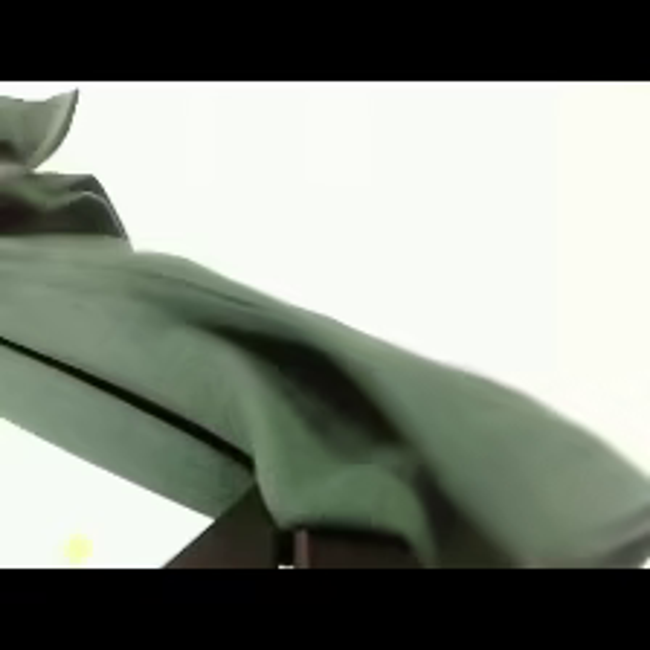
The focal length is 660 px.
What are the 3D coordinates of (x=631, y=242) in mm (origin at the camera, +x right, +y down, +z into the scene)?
(252, -86, 483)

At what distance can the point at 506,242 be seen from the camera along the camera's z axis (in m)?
0.521

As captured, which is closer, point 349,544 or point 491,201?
point 349,544

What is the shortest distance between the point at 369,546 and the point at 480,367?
0.392 metres

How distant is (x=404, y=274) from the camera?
1.803ft

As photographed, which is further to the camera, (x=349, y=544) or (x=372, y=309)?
(x=372, y=309)

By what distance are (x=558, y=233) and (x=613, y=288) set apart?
5.9 cm

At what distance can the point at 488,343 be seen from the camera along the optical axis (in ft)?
1.676

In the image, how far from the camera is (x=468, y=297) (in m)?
0.525

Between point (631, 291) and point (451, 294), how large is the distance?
127 mm

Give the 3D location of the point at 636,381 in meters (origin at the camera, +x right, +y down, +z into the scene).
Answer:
(0.246, 0.014, 0.464)

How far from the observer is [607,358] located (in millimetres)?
474

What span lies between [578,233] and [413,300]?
0.131m

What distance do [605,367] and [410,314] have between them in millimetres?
148

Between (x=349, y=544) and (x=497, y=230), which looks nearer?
(x=349, y=544)

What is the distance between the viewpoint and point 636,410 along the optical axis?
0.460 m

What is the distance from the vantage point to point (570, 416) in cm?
47.5

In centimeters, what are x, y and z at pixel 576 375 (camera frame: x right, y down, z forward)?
(21.2, 1.1, 48.0)

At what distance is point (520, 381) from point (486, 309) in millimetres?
63

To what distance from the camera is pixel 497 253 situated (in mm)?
522

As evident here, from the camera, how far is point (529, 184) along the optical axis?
1.714ft
